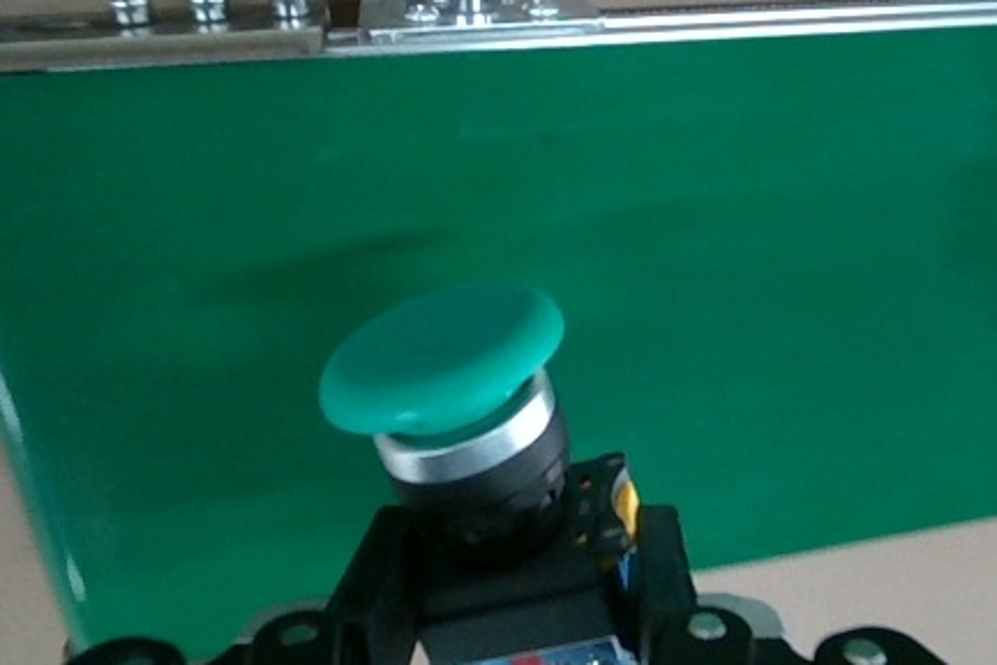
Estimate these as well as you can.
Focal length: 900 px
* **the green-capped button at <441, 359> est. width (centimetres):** 3.9
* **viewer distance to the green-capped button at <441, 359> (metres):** 0.137
